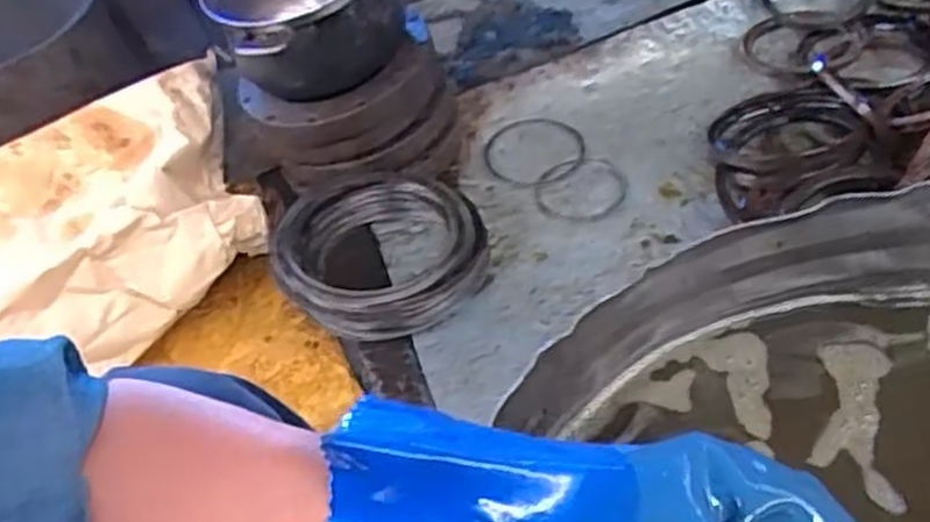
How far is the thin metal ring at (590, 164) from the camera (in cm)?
110.1
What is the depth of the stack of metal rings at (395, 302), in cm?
99.1
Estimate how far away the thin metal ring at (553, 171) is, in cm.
114.9
